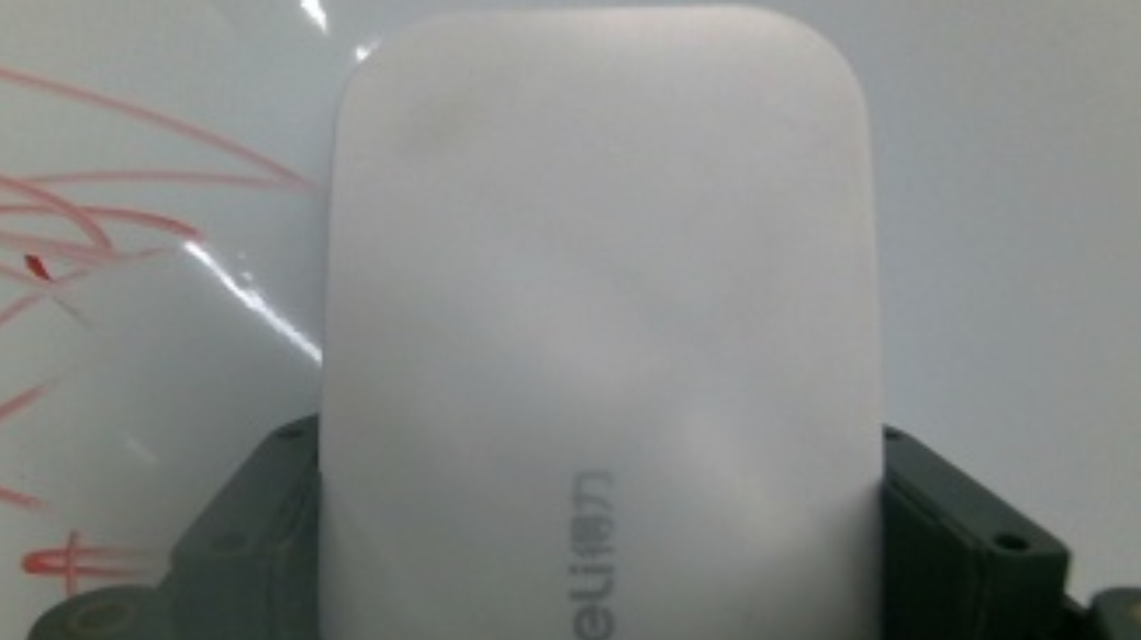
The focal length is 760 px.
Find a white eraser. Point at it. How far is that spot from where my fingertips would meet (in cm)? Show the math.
Where the fingertips would meet: pixel (570, 459), depth: about 11.2 cm
White eraser: pixel (607, 431), depth: about 7.7 cm
Ahead = object depth - fingertip depth = 7.7 - 11.2 = -3.5 cm
Right of the fingertips: about 0.1 cm
Down from the fingertips: about -0.5 cm
Total distance = sqrt(ahead^2 + right^2 + down^2) = sqrt((-3.5)^2 + 0.1^2 + (-0.5)^2) = 3.5 cm
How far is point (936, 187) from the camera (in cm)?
11.5
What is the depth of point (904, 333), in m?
0.116
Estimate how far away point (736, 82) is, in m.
0.081
